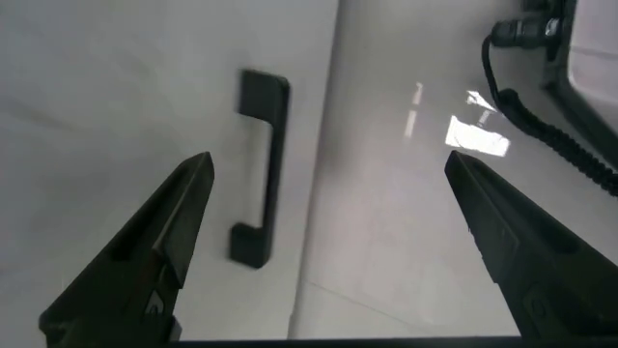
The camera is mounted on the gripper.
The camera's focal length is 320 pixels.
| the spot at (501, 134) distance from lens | 19.6 in |
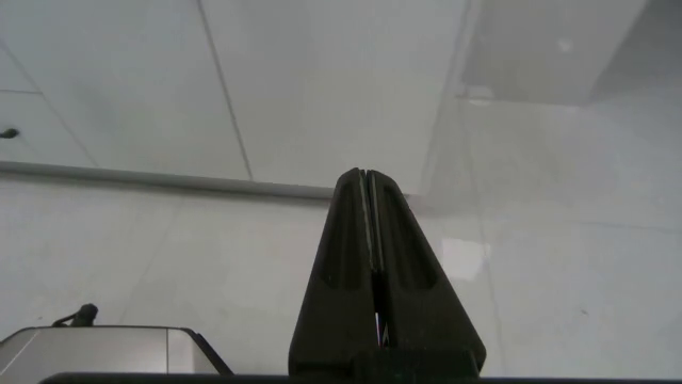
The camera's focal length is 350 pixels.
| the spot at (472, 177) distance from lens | 37.9 in |
